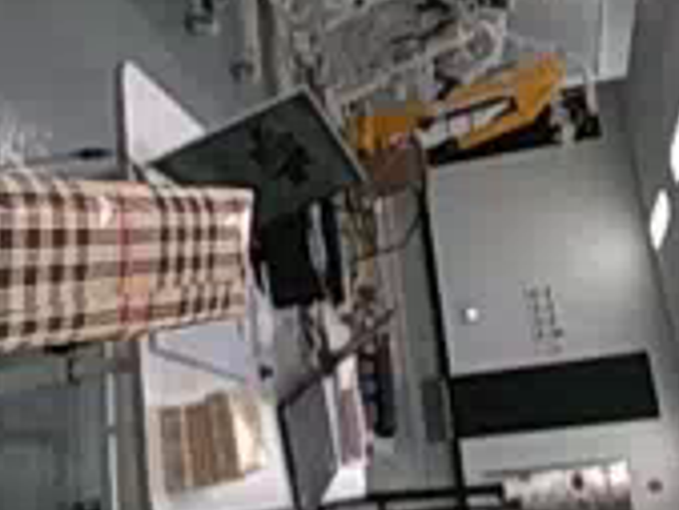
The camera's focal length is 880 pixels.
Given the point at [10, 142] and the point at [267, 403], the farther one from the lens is the point at [10, 142].
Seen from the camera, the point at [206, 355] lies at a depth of 1.2 meters.
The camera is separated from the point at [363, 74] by 5.8 meters.
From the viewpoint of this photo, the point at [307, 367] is 1.8 meters away.
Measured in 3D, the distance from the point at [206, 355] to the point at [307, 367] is 0.6 meters.
